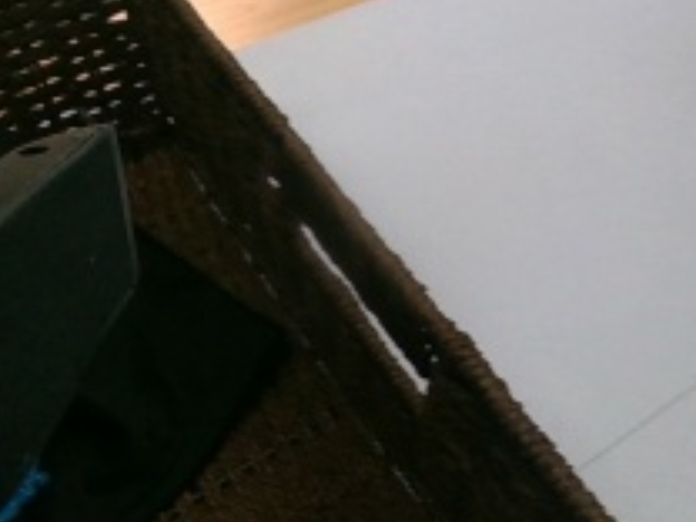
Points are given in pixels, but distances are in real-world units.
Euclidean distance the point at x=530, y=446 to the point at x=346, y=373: 12.0 cm.
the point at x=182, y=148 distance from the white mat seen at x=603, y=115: 22.9 cm.
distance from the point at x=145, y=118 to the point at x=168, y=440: 17.3 cm.
